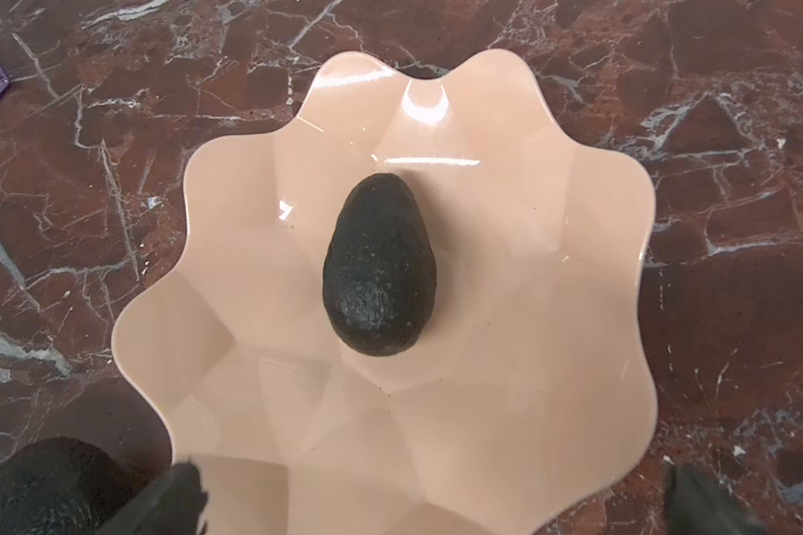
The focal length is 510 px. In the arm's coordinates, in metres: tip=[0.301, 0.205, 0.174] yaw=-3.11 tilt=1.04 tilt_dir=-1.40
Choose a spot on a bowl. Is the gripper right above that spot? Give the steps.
Bowl: pixel (386, 471)
Spot straight below the gripper: (498, 510)
Gap right in the picture ~ -0.052 m
Gap up in the picture ~ 0.017 m
Picture right, in the arm's axes = (cos(yaw), sin(yaw)) = (cos(-3.11), sin(-3.11)) = (-1.000, -0.032)
Picture up, in the arm's axes = (-sin(yaw), cos(yaw)) = (0.032, -1.000)
Move = gap right * picture right + gap up * picture up = -0.052 * (-1.000, -0.032) + 0.017 * (0.032, -1.000) = (0.053, -0.015) m
Goal = tip + move = (0.301, 0.205) + (0.053, -0.015) = (0.354, 0.190) m
Distance to move = sqrt(0.053**2 + (-0.015)**2) = 0.055 m
Lined up (within 0.02 m)? 0.055 >= 0.02, so no
